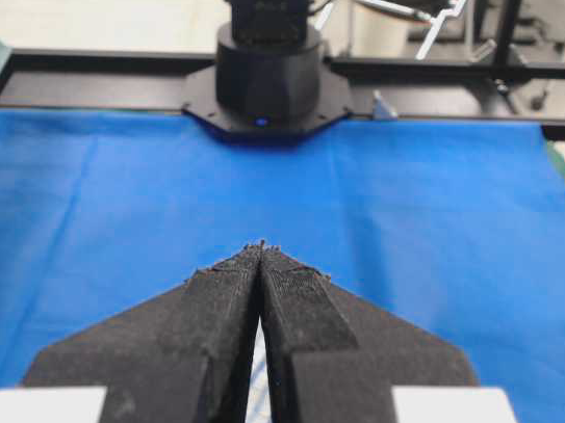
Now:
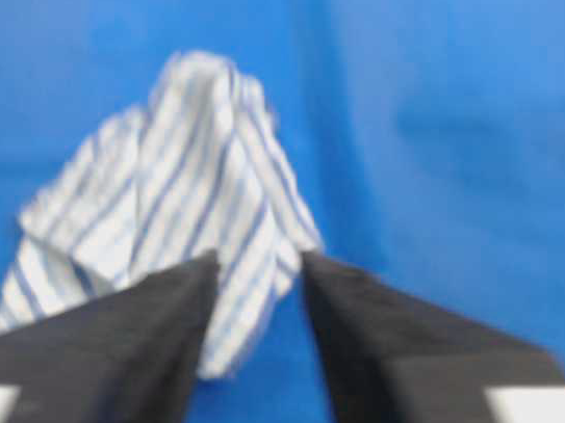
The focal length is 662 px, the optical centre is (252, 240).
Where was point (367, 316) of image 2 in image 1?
on the gripper
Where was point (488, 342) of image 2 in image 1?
on the gripper
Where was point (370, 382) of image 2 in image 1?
on the gripper
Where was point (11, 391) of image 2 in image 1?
on the gripper
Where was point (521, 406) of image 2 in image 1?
on the gripper
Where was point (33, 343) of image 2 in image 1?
on the gripper
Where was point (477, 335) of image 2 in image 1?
on the gripper
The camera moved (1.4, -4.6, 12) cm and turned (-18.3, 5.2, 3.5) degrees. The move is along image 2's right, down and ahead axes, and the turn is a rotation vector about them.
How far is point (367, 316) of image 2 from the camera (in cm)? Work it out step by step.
In image 1: it moves with the camera, so can't triangulate
Depth by eye ≈ 10.9 cm
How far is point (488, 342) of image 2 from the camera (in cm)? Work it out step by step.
In image 1: it moves with the camera, so can't triangulate
Depth by eye ≈ 9.5 cm
